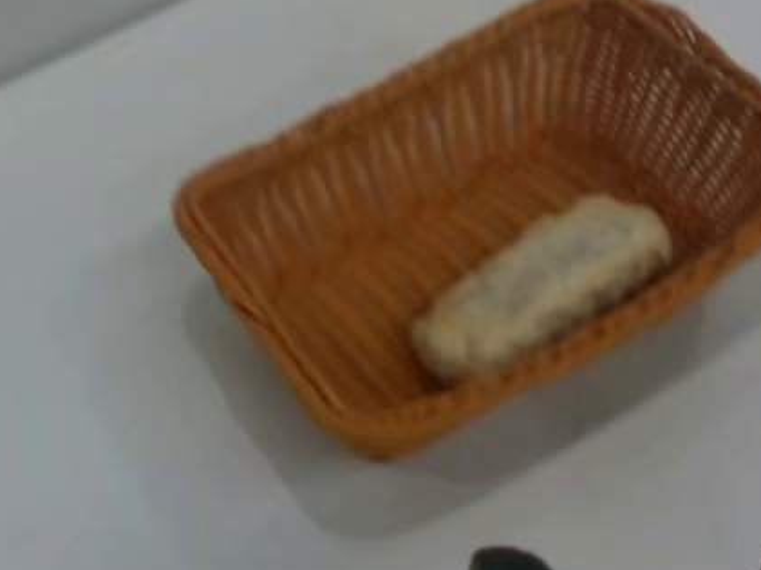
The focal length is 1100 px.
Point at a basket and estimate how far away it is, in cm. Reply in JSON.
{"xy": [266, 236], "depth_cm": 62.2}
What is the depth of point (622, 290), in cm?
56.0
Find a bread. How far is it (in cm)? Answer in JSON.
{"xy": [546, 285], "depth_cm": 55.4}
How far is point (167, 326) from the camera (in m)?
0.65
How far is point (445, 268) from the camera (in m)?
0.62
